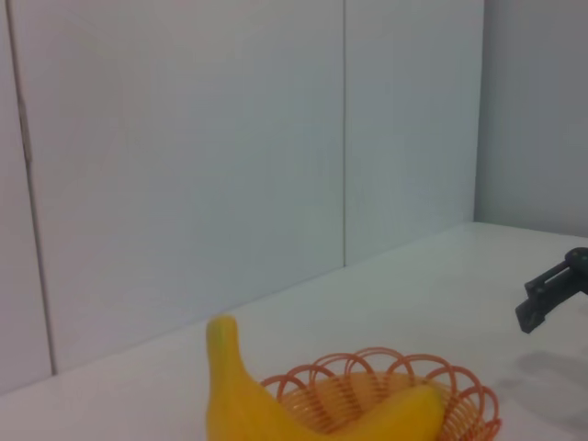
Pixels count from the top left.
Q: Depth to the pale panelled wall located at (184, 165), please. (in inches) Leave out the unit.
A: 20.7
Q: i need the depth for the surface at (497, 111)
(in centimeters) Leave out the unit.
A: 93.3
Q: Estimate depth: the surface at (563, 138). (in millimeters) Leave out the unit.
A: 870
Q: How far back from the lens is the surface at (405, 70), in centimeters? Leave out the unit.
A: 76.6
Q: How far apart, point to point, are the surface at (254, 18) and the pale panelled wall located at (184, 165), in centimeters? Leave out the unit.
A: 16.6
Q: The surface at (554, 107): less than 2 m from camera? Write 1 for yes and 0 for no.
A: 1
